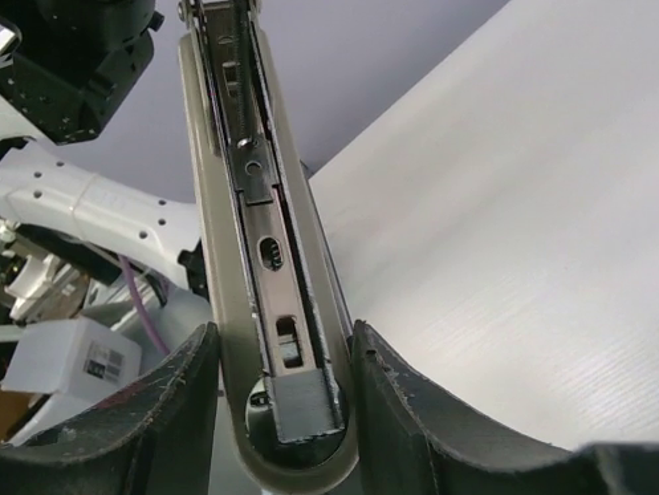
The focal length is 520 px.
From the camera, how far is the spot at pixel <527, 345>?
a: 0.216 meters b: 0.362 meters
b
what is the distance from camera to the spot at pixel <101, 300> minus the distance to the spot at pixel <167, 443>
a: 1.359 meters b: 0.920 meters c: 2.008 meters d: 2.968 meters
b
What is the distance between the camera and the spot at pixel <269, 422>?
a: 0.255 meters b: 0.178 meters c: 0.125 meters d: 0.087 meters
c
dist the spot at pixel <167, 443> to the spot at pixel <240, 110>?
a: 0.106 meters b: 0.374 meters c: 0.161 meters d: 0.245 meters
a
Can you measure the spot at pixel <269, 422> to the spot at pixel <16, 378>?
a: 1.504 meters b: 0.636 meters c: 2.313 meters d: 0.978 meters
b
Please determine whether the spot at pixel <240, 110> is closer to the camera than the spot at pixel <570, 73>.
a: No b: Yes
b
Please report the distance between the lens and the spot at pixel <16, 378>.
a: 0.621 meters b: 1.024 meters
a
